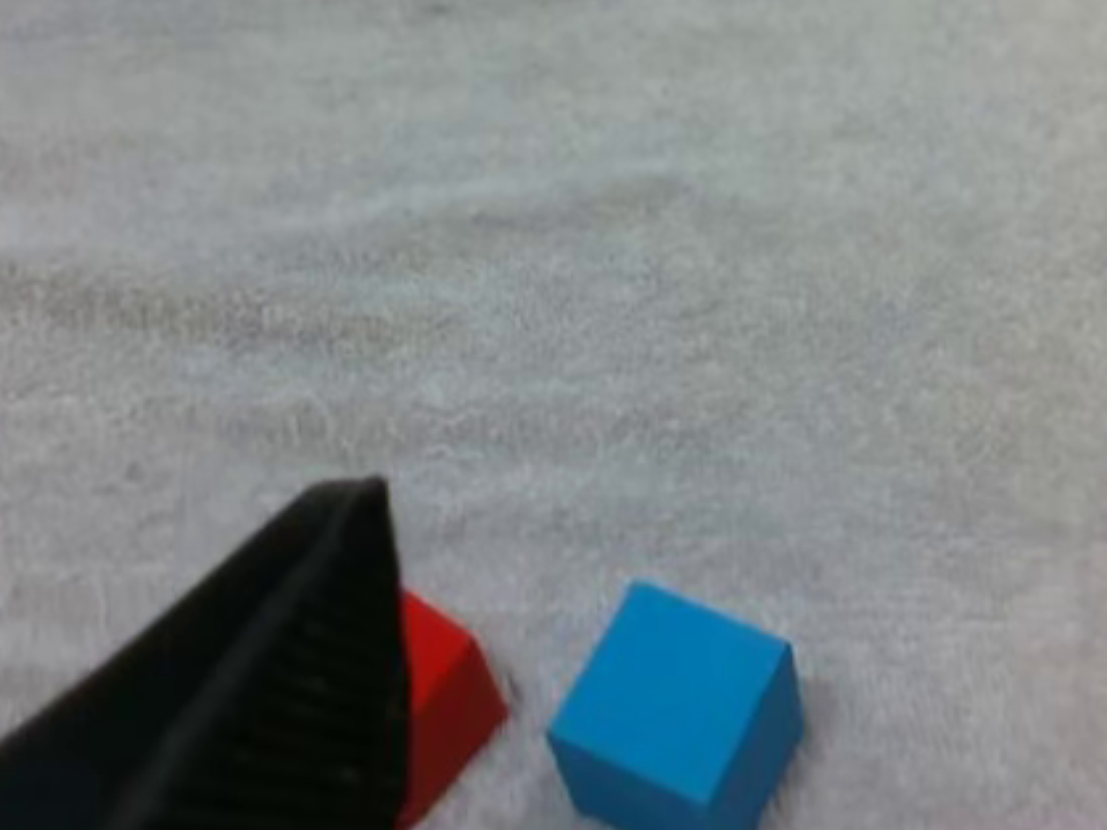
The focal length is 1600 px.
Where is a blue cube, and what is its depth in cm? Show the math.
Position in the image: (672, 738)
Edges: (579, 677), (779, 772)
Apparent size = √((779 − 579)² + (772 − 677)²) = 221 px
True size ≈ 4.9 cm
Depth = focal length × true size / apparent size = 1600 × 4.9 / 221 = 35.5 cm
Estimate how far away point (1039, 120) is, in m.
0.48
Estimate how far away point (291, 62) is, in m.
0.53
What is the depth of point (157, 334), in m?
0.46
